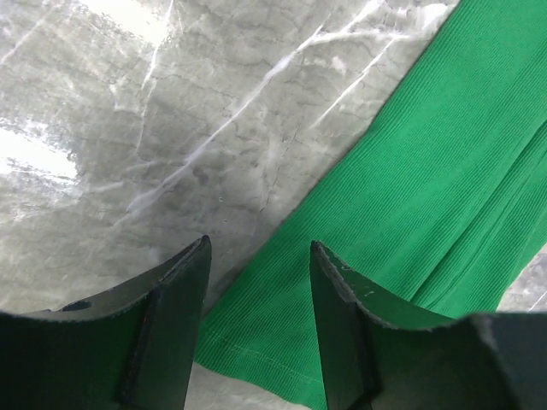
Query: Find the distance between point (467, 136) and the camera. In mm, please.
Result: Roughly 180 millimeters.
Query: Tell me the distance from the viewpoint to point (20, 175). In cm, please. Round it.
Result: Roughly 12 centimeters.
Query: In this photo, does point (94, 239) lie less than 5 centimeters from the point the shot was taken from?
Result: Nope.
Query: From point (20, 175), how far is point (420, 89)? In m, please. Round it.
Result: Roughly 0.18 meters.
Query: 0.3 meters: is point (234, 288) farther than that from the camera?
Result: Nope.
